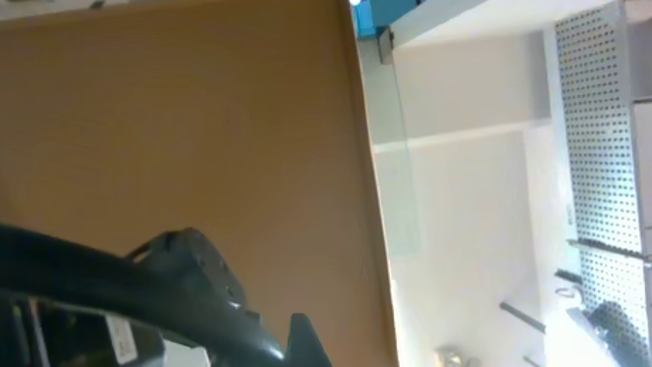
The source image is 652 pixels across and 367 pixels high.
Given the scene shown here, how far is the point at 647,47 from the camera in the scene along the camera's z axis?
1661mm

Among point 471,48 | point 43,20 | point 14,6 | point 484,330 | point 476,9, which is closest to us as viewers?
point 14,6

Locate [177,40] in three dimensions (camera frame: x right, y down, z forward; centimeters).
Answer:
(-29.1, -28.0, 87.0)

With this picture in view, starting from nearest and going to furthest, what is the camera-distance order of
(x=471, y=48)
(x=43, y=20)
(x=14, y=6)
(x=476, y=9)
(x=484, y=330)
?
(x=14, y=6), (x=43, y=20), (x=476, y=9), (x=471, y=48), (x=484, y=330)

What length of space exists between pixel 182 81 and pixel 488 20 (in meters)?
1.24

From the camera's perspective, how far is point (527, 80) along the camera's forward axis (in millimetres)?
2259

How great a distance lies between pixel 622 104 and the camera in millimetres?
1697

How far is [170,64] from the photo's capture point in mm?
870

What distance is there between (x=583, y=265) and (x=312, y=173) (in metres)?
1.58

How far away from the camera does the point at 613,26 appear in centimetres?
168.8

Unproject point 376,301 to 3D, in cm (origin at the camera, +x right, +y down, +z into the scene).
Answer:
(10.1, 24.4, 97.6)

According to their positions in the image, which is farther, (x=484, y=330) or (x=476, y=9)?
(x=484, y=330)

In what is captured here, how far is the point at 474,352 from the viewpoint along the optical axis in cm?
236.1

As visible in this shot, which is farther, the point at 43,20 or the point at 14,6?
the point at 43,20

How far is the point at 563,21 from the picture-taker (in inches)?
74.96

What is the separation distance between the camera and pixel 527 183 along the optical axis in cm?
233.6

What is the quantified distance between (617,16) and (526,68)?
0.60 meters

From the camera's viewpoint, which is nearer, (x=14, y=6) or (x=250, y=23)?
(x=14, y=6)

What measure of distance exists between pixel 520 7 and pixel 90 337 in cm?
167.7

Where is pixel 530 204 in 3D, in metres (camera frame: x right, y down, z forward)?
(0.988, 0.103, 2.342)

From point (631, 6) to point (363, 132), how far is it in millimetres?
1261

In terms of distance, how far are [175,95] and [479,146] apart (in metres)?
1.74

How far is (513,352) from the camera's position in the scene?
2.39m
